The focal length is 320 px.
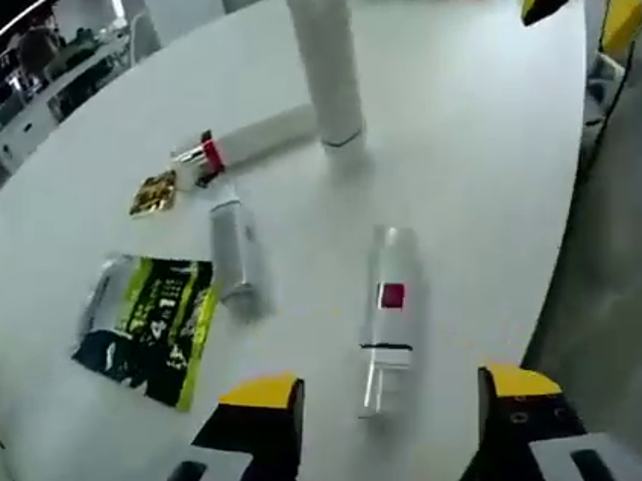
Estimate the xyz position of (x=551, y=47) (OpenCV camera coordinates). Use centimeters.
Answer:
(42.7, -37.2, 41.3)

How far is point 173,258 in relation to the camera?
27.0 cm

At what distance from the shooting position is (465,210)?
0.235 meters

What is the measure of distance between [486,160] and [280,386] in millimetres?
265

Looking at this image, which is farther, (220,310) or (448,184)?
(448,184)

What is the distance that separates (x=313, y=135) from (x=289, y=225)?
12.2 centimetres

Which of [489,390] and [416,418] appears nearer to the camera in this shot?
[489,390]

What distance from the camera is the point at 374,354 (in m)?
0.166

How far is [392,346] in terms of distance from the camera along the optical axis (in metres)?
0.166

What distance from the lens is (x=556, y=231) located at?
0.204 m

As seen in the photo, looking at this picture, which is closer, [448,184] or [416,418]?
[416,418]

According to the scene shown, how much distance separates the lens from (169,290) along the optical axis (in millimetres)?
248

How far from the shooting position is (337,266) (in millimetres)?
231

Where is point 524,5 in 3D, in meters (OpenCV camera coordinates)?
(0.125, -0.154, 0.135)

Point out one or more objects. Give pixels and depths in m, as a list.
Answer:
- tall white tube (327,50): 0.197 m
- small bottle (232,248): 0.223 m
- red label (392,296): 0.181 m
- red-capped white tube (251,141): 0.309 m
- small gold packet (154,191): 0.337 m
- white table (471,149): 0.276 m

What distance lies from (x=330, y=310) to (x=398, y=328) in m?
0.055

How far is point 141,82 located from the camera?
0.664m

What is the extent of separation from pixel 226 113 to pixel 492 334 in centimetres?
41.3
